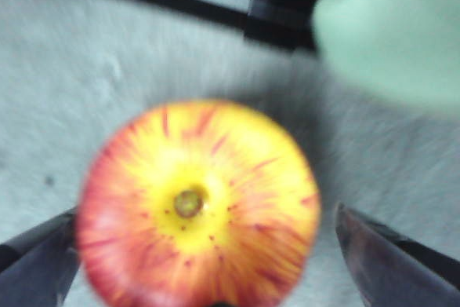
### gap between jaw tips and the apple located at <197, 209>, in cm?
4.2

